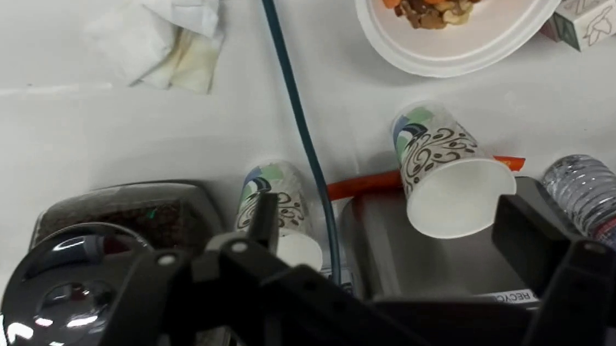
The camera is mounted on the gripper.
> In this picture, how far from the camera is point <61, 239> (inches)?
12.2 inches.
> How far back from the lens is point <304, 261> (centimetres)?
34.6 centimetres.
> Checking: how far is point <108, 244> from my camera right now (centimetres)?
31.4 centimetres.
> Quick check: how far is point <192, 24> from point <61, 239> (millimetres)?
193 millimetres.
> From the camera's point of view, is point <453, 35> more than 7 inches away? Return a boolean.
True
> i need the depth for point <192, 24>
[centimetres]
31.1 centimetres.
